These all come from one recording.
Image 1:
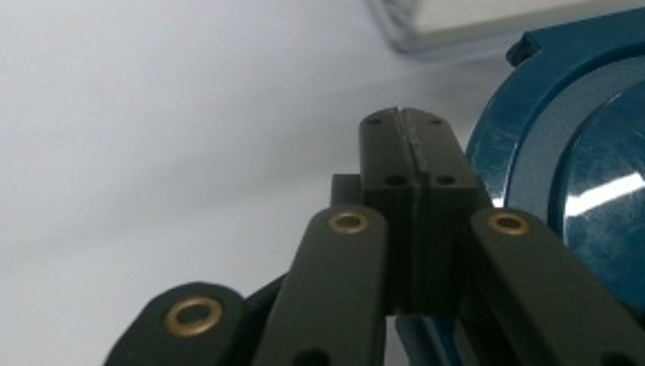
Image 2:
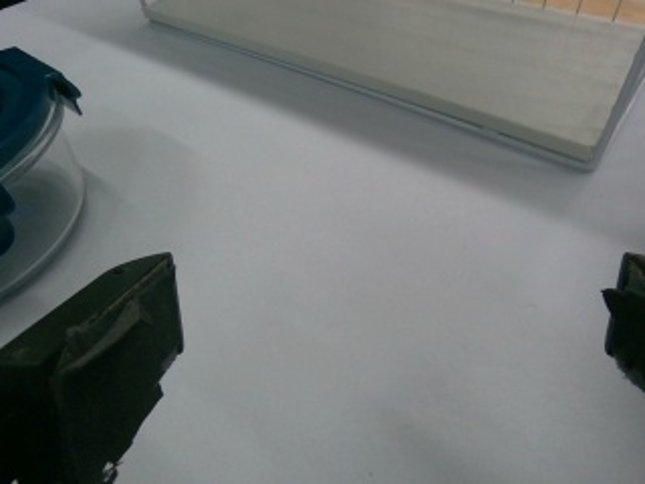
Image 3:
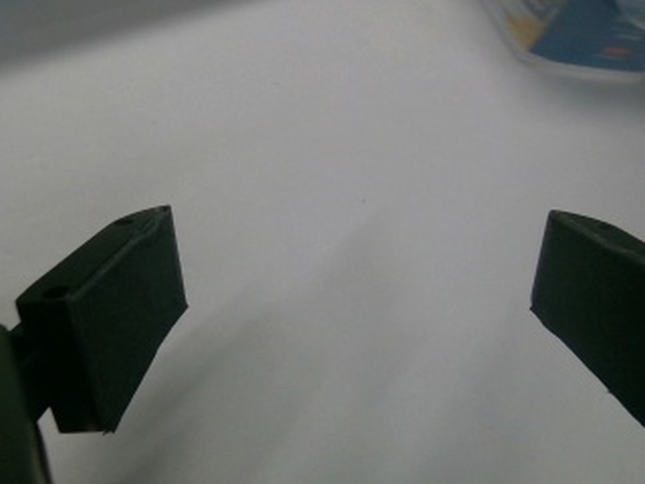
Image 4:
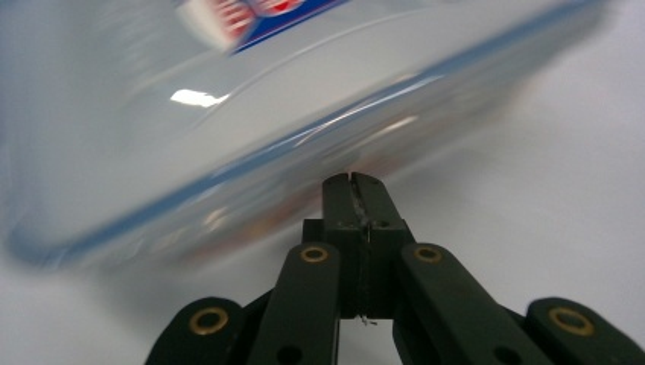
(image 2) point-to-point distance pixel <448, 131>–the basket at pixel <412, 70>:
6cm
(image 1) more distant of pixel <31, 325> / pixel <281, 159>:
pixel <281, 159>
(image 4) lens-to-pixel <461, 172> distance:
16cm
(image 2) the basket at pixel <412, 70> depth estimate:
28cm
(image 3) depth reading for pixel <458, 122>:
21cm
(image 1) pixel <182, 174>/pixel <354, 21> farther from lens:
pixel <354, 21>
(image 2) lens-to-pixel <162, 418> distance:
17cm
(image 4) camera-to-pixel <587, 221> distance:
14cm
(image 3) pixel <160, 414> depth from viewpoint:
11cm
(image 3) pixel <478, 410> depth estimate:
14cm
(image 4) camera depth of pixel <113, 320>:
14cm
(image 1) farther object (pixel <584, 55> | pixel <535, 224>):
pixel <584, 55>
